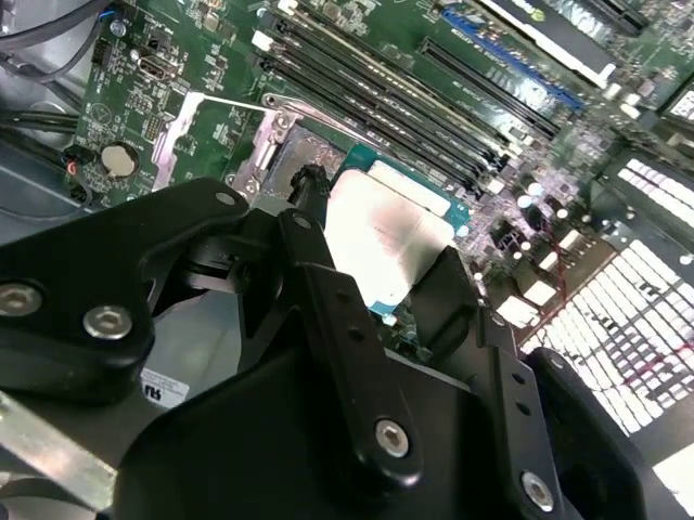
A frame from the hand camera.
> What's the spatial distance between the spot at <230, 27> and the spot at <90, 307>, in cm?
20.9 centimetres
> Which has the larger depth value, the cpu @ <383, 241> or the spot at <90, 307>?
the cpu @ <383, 241>
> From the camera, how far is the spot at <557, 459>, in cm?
9.9 centimetres
